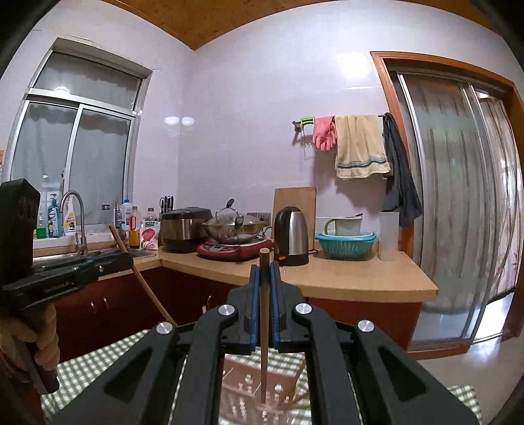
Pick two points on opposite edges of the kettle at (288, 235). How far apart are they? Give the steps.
Physical span: about 14.0 cm
Edge pixels: (273, 236), (307, 235)
Apparent span = sqrt((307 - 273)^2 + (236 - 235)^2) = 34 px
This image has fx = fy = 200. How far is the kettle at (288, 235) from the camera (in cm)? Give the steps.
Depth = focal length * physical span / apparent span = 200 * 14.0 / 34 = 82.4 cm
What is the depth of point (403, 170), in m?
0.80
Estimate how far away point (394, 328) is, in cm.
45.3
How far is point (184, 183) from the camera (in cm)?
159.6
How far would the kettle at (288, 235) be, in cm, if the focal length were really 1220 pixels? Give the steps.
Depth = focal length * physical span / apparent span = 1220 * 14.0 / 34 = 502.4 cm
